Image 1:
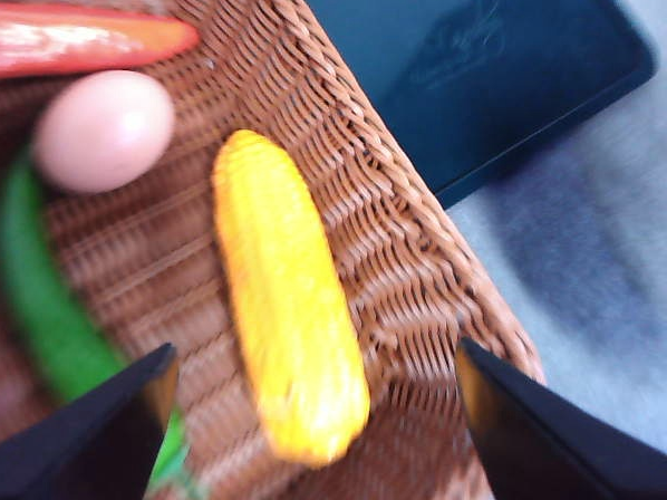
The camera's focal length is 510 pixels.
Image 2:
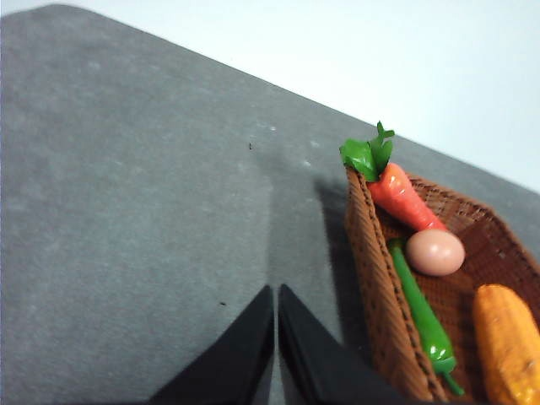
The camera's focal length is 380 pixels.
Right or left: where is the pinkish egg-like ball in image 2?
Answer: right
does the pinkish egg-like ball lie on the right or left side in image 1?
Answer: left
